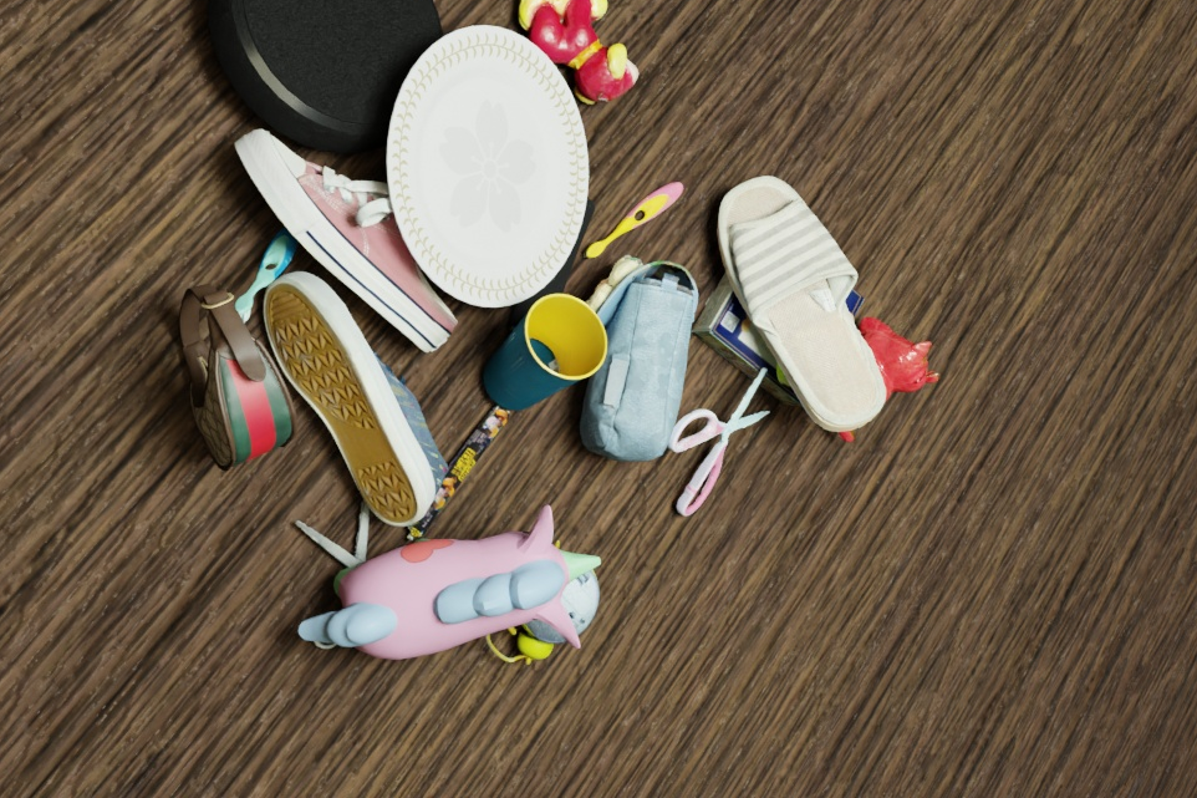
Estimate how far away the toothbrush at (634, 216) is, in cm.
113.3
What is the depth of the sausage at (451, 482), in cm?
104.1
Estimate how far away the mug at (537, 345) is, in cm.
101.8
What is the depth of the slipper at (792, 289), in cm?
112.3
